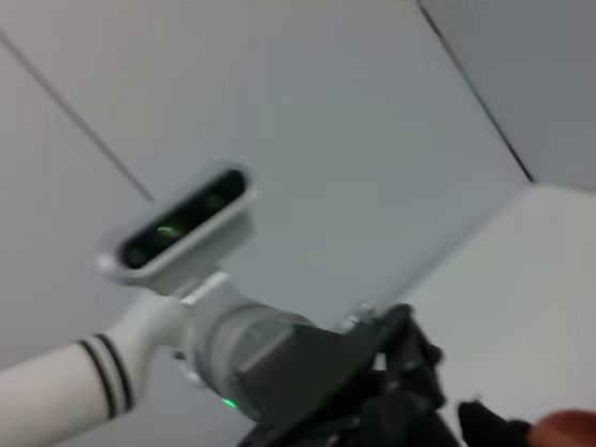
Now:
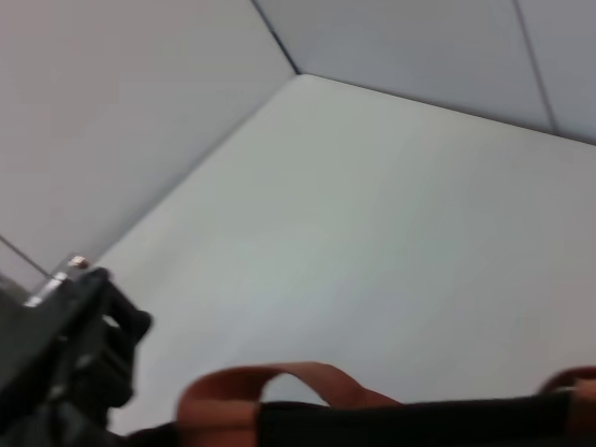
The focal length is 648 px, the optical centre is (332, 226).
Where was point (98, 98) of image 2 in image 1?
[350, 203]
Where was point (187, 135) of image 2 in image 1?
[424, 240]
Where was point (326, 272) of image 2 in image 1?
[567, 376]
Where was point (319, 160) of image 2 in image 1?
[558, 265]
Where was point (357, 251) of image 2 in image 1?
out of view
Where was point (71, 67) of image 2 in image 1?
[331, 176]
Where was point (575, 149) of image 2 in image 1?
out of view
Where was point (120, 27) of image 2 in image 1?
[374, 142]
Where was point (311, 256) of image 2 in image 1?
[550, 359]
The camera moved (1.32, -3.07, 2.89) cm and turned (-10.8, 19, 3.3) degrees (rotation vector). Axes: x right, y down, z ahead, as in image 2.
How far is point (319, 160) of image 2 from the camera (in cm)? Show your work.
Match in image 1: (558, 265)
Lens distortion: small
With the camera's turn undone = (558, 265) rotated by (10.8, -19, -3.3) degrees = (333, 136)
Shift in y = 136 − 160 = -24 px
Pixels from centre = 136 − 226 = -90 px
Depth = (focal length × move down − pixels from centre × move ahead) / shift = (648 × (-3.07) − (-90) × 2.89) / (-24) = (-1989.36 − (-260.1)) / (-24) = -1729.26 / (-24) = 72.1 cm
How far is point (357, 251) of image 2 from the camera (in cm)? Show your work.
Match in image 1: out of view, so can't triangulate
Depth ≈ 59.0 cm
